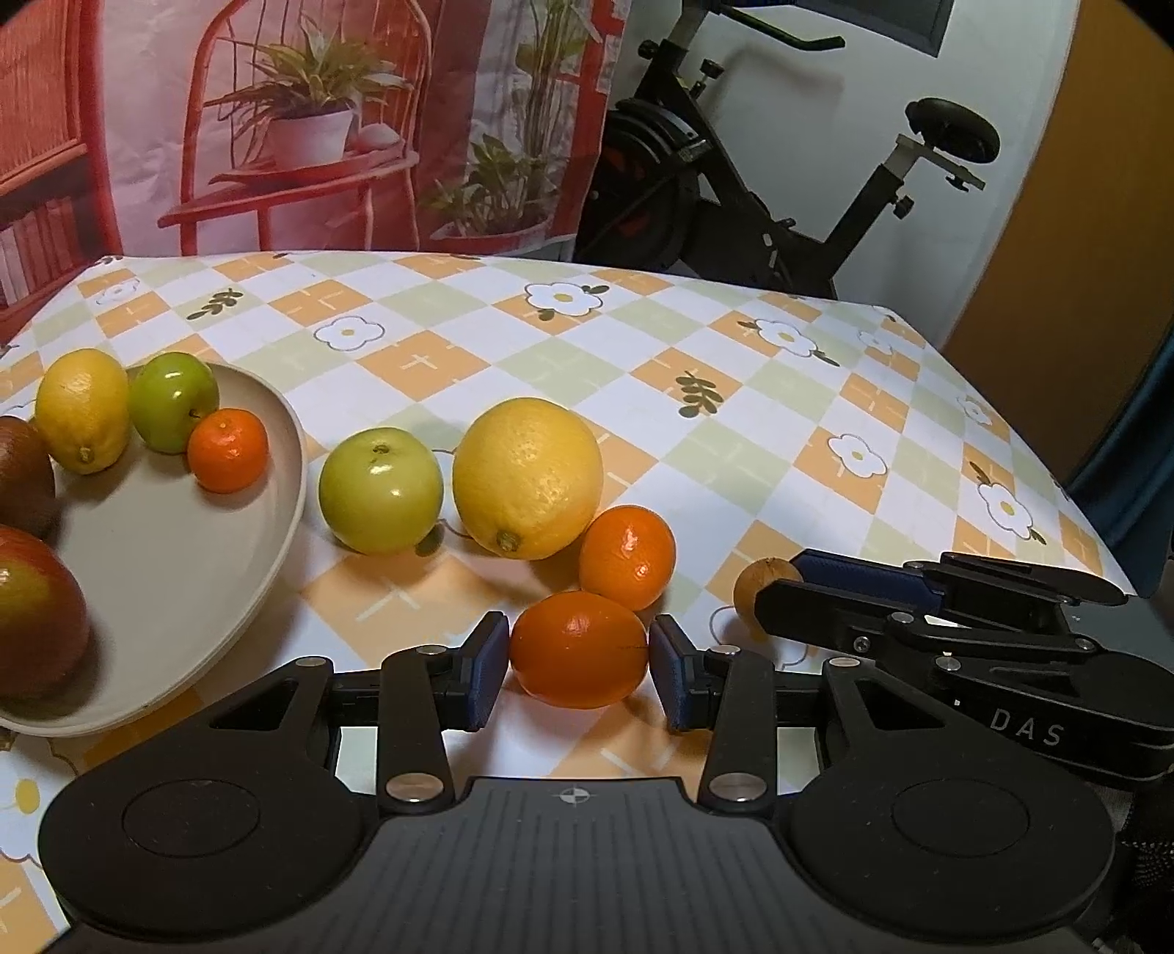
> Set the gripper width for the lemon at (527, 465): how wide is it?
About 0.054 metres.
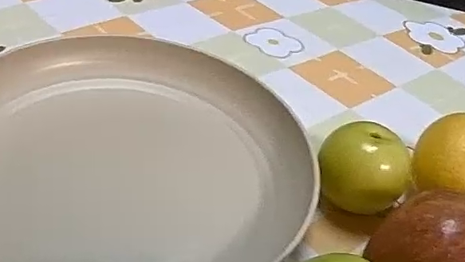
> Set the gripper width for the green apple at (363, 161): how wide is it?
About 0.044 metres.
